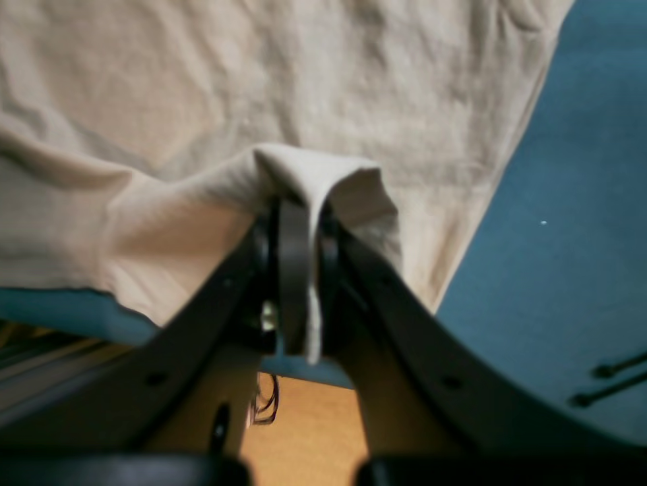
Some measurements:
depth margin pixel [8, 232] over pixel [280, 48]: 3.9 cm
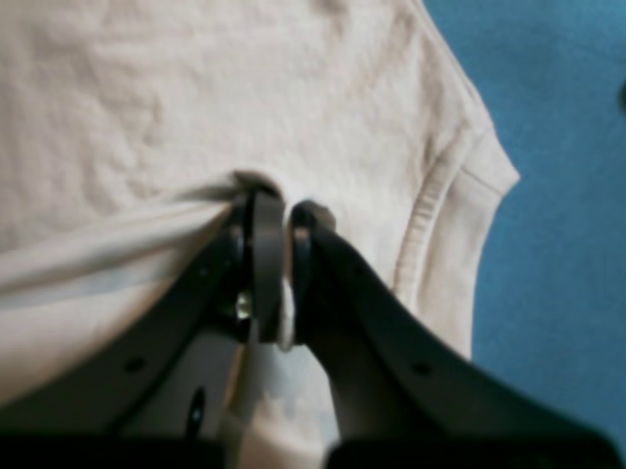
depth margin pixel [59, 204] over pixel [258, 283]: 5.1 cm
